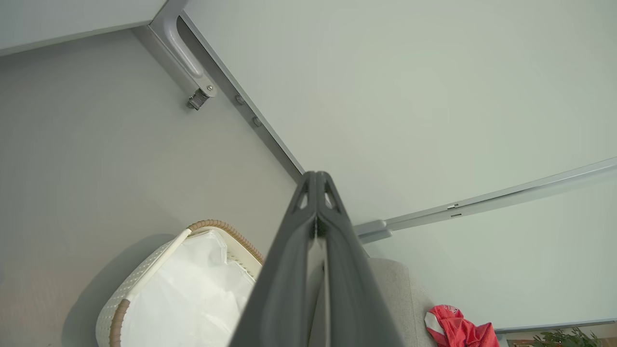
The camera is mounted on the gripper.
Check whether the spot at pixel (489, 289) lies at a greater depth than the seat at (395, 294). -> yes
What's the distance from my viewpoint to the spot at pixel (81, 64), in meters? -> 0.462 meters
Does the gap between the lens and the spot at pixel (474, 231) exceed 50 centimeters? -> yes
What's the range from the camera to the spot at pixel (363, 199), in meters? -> 0.929 meters
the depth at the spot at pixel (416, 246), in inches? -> 40.7 inches
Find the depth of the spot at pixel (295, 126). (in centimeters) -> 79.0 centimeters
